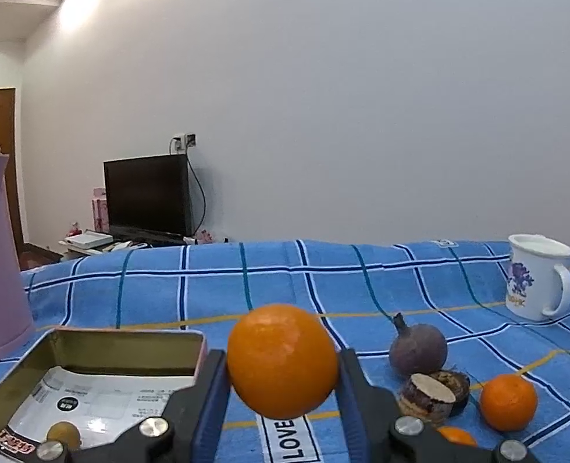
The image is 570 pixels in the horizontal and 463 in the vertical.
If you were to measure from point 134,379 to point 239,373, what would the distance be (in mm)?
218

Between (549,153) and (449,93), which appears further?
(449,93)

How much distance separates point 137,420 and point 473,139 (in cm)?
138.2

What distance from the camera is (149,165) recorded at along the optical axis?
189.6cm

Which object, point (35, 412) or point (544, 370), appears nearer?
point (35, 412)

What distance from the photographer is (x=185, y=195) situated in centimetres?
183.1

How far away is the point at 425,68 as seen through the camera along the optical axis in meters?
1.24

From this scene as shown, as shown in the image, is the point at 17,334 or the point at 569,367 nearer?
the point at 569,367

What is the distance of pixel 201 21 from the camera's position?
172.9cm

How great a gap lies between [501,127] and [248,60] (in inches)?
47.20

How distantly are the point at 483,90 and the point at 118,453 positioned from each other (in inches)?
58.00

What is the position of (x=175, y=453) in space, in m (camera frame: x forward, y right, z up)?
(0.066, -0.025, -0.050)

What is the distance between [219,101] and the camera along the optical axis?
1.76 meters

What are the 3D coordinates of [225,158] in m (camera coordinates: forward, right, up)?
(1.794, -0.302, 0.378)

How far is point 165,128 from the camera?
1.98m

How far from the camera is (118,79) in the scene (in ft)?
7.07

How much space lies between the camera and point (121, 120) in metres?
2.19

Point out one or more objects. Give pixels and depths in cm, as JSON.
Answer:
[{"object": "white mug", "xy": [539, 275], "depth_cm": 36.0}, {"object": "small orange", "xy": [509, 401], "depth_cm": 19.4}, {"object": "purple round fruit", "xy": [417, 349], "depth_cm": 26.1}, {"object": "open pink tin", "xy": [0, 430], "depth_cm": 16.1}, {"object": "small yellowish fruit", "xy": [63, 434], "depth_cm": 16.7}, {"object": "blue checked cloth", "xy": [408, 291], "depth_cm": 44.3}]
